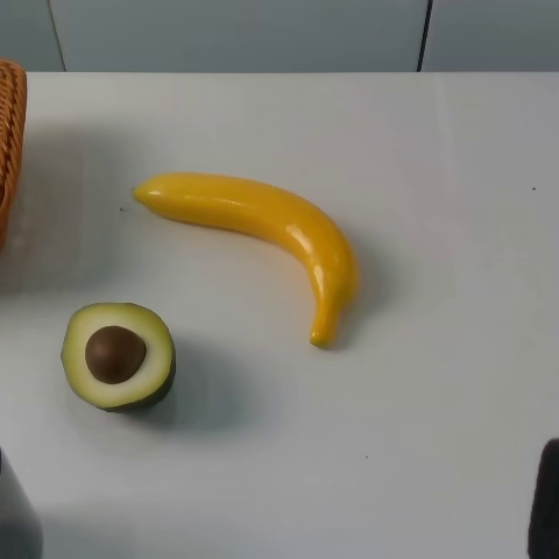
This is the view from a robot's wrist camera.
1. Hey, is the halved avocado @ (118, 354) within 50cm of your fingertips right now? Return a boolean.
true
2. How far forward must the end effector still travel before its fingertips come level with the yellow banana @ (264, 227)? Reply in plain English.
The forward offset of the yellow banana @ (264, 227) from the gripper's fingertips along the gripper's pointing direction is 37.8cm.
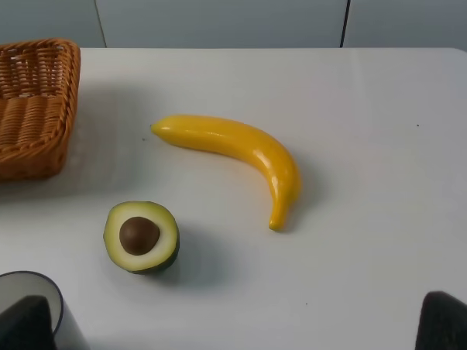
3. Hey, is the banana @ (242, 151) within 60cm of your fingertips right now? Return a boolean.
true
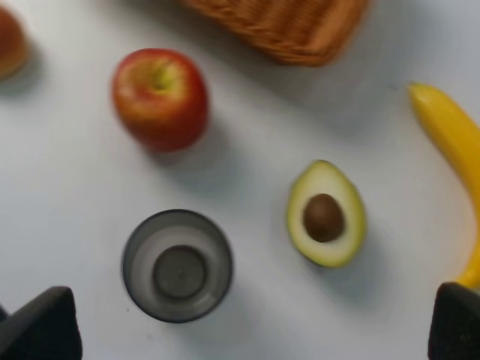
4. Hey, is the orange-red fruit @ (10, 41) within 15cm of your fingertips right now? Return a boolean.
false
